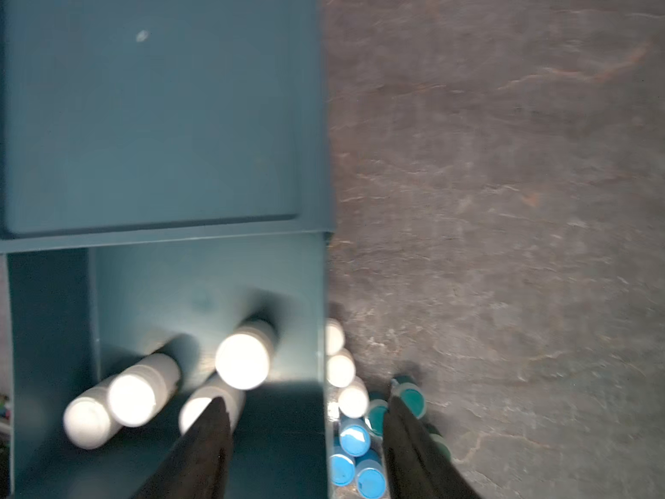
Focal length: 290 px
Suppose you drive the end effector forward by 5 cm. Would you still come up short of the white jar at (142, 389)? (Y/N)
Y
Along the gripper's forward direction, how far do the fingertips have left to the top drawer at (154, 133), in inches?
3.4 in ahead.
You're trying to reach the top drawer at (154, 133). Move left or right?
It's left for the top drawer at (154, 133).
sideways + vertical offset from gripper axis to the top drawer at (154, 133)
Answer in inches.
Go 2.9 in to the left and 2.9 in up.
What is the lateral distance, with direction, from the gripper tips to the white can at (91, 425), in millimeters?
Roughly 138 mm to the left.
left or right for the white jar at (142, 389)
I'm going with left.
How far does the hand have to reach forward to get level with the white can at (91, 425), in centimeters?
Around 5.7 cm to go.
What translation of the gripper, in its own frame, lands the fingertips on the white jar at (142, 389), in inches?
Using the gripper's own axes, the move from the fingertips to the white jar at (142, 389) is 4.1 in to the left, 2.7 in down and 2.6 in forward.
